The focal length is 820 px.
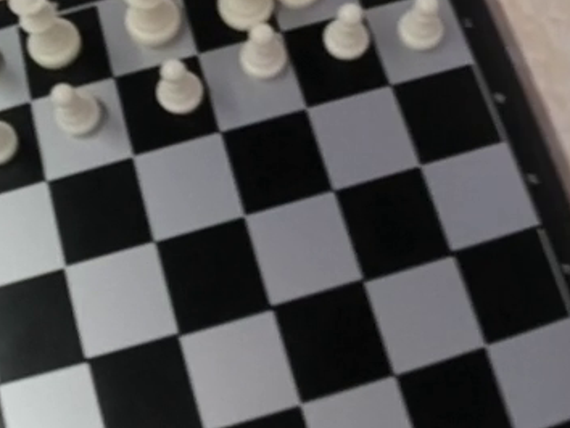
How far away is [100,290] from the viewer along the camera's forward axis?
0.888ft

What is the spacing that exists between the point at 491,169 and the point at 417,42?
53 millimetres

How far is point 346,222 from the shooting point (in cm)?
27.6

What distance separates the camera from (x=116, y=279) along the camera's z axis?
0.271 m

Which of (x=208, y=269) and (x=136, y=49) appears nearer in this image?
(x=208, y=269)

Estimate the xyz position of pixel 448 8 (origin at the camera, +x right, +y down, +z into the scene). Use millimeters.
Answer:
(61, -76, 296)

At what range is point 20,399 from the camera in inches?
10.29

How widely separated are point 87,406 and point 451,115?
159 mm

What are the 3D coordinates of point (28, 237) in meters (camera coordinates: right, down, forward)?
(-0.088, 0.009, 0.275)

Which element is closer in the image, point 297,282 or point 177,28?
point 297,282

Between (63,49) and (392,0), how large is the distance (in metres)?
0.122

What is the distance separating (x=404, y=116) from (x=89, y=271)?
0.121 meters

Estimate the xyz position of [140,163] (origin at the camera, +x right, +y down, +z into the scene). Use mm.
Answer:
(-50, -17, 282)

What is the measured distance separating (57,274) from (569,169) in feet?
0.616

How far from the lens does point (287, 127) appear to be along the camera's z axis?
284 millimetres

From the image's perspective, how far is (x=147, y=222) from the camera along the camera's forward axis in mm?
276

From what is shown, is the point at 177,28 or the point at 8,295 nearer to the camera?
the point at 8,295

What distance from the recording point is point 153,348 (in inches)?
10.45

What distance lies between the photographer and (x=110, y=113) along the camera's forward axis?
0.941 feet

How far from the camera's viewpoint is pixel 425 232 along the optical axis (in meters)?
0.275

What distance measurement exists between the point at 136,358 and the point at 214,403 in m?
0.030
